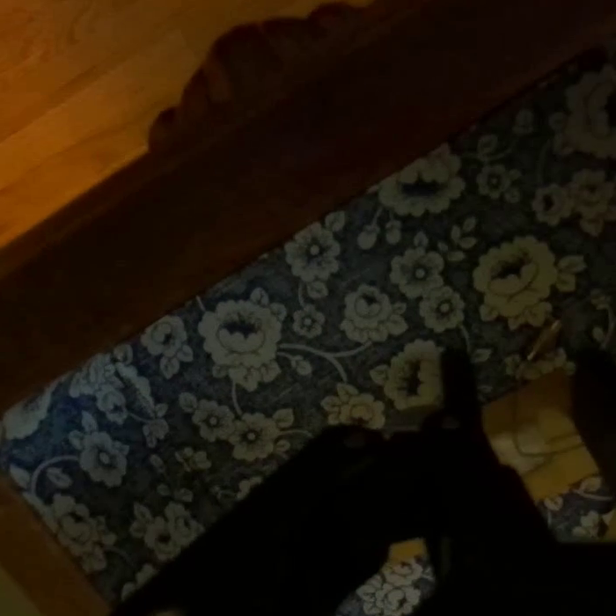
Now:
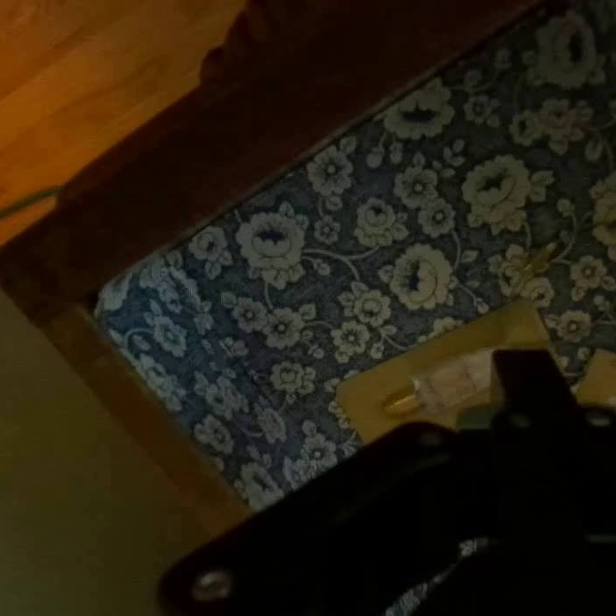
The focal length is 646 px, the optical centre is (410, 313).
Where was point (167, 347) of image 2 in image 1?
[98, 476]
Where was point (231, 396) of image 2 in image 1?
[183, 528]
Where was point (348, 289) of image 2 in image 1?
[334, 391]
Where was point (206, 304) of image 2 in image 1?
[161, 408]
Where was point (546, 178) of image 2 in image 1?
[577, 264]
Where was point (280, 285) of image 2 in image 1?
[250, 386]
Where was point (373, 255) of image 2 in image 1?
[364, 352]
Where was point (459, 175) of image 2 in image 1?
[470, 259]
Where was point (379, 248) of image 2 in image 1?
[372, 344]
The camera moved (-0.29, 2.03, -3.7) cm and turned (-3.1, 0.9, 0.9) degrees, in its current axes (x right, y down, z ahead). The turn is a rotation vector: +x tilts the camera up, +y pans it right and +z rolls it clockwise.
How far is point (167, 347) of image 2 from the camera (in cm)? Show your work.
In image 1: (98, 476)
Lens distortion: small
Without the rotation = (98, 476) rotated by (3.1, -0.9, -0.9) degrees = (92, 445)
Disparity in y = 445 - 347 = 98 px
Pixels from centre = 445 - 313 = 132 px
Depth = (focal length * move down - pixels from centre * move ahead) / disparity = (646 * 2.03 - 132 * (-3.7)) / 98 = (1311.38 - (-488.4)) / 98 = 1799.78 / 98 = 18.4 cm
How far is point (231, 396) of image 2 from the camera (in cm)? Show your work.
In image 1: (183, 528)
Lens distortion: small
Without the rotation = (183, 528) rotated by (3.1, -0.9, -0.9) degrees = (178, 494)
Disparity in y = 494 - 396 = 98 px
Pixels from centre = 494 - 313 = 181 px
Depth = (focal length * move down - pixels from centre * move ahead) / disparity = (646 * 2.03 - 181 * (-3.7)) / 98 = (1311.38 - (-669.7)) / 98 = 1981.08 / 98 = 20.2 cm
